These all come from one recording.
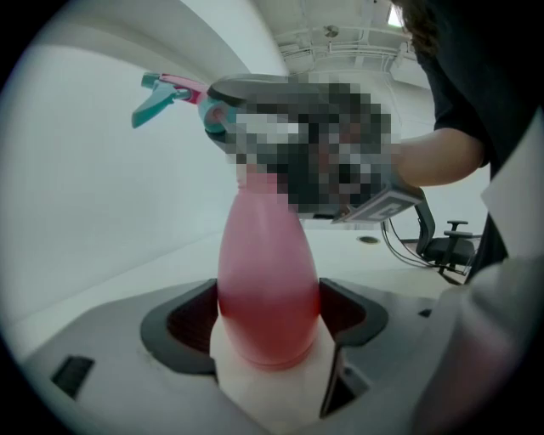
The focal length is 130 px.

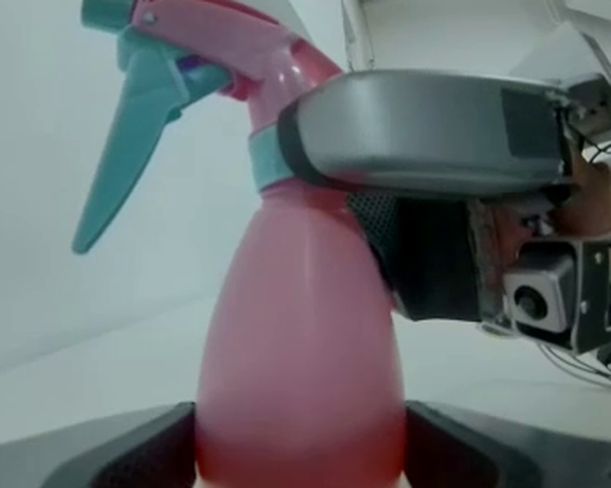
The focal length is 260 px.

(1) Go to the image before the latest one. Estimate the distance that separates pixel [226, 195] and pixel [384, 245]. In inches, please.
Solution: ~23.2 inches.
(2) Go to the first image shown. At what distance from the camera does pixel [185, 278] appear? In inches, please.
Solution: ~7.8 inches.
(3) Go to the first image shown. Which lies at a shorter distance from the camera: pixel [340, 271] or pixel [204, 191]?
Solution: Pixel [340, 271].
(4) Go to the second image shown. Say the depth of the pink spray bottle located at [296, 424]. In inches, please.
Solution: ~2.7 inches.
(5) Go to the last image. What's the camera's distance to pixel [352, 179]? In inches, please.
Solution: ~2.5 inches.
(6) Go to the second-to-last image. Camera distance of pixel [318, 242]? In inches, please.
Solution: ~12.6 inches.
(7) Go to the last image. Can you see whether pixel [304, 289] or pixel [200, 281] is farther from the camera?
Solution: Pixel [200, 281].
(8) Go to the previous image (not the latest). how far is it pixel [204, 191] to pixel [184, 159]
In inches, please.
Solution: ~5.2 inches.
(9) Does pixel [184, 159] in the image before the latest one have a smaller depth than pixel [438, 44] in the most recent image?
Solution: Yes.
